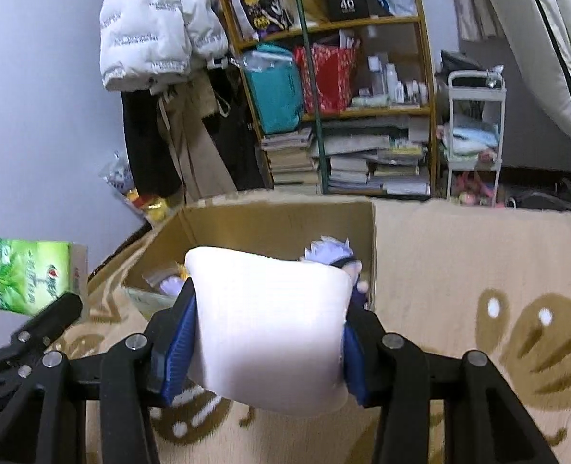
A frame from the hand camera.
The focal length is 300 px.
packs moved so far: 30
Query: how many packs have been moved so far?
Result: 30 packs
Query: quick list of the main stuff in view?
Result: box, white pack, green pack, rug, shelves, hanging clothes, bags, bottles, gripper
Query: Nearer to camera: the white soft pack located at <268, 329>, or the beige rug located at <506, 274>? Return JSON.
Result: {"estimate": "white soft pack"}
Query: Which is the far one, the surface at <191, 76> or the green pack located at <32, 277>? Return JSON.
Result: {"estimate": "surface at <191, 76>"}
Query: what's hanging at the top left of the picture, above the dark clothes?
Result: a white puffy jacket
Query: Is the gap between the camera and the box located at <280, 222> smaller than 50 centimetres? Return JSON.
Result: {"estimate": true}
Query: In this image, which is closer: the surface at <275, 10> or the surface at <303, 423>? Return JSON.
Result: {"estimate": "surface at <303, 423>"}
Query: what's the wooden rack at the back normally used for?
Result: storing things on shelves
